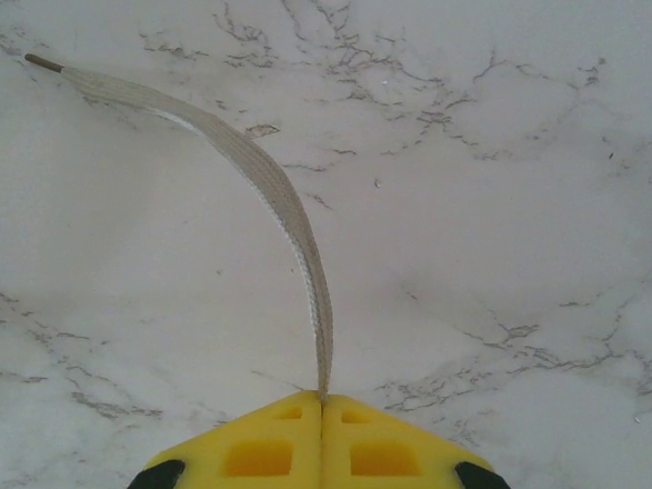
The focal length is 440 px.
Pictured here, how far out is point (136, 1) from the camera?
158mm

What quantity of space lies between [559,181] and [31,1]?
21.4cm

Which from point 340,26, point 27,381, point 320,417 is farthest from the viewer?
point 340,26

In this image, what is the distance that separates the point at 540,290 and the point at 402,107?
3.73 inches

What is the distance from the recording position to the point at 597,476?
0.182 metres

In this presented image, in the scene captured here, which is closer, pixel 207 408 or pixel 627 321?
pixel 207 408

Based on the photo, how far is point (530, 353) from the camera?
7.06 inches

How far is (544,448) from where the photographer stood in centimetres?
17.8

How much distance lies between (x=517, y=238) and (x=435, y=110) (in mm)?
62

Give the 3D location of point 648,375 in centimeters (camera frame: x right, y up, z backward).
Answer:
(14.0, -5.7, -19.0)

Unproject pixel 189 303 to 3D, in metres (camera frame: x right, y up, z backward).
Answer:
(-0.048, -0.021, -0.154)

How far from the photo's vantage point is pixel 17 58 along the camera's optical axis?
0.148 metres

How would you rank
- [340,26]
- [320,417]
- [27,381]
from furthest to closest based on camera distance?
[340,26] → [27,381] → [320,417]

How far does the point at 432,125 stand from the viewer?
0.178 m

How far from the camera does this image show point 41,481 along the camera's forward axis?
0.140m

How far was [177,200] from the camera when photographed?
15.5cm

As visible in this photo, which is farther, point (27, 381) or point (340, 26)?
point (340, 26)

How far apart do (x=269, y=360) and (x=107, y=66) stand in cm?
12.0

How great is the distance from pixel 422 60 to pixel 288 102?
0.194 ft

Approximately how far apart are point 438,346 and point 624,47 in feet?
0.530

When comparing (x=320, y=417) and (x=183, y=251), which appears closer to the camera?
(x=320, y=417)

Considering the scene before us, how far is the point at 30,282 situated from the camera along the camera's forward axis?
5.66 inches

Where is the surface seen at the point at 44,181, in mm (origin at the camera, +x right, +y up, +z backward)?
(-96, 21, -147)
